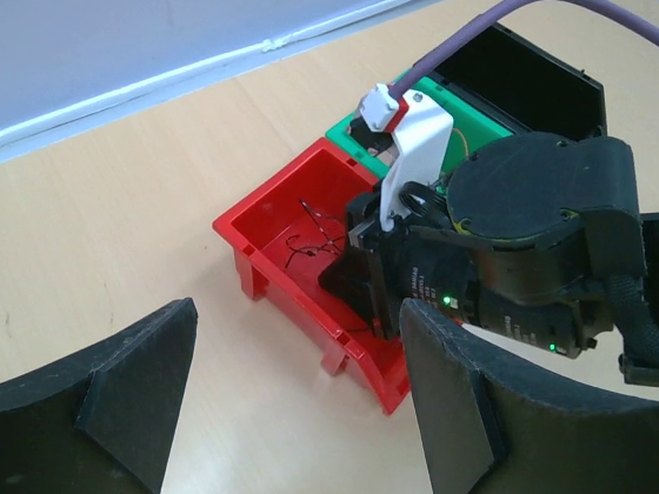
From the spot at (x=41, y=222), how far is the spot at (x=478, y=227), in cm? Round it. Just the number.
37
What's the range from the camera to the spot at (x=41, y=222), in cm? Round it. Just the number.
39
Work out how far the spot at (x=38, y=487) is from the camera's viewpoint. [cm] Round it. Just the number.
7
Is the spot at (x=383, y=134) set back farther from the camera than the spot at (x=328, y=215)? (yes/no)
No
